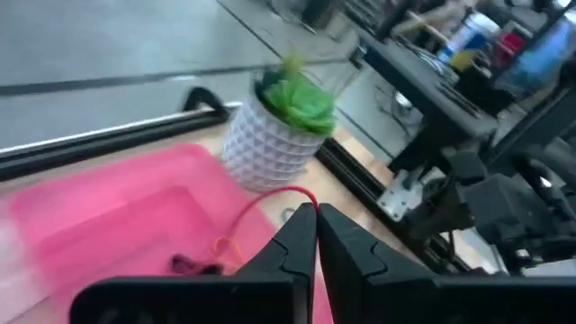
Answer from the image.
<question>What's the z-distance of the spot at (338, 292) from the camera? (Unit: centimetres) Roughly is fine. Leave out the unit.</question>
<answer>8</answer>
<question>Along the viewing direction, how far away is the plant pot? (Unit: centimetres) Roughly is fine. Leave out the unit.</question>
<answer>36</answer>
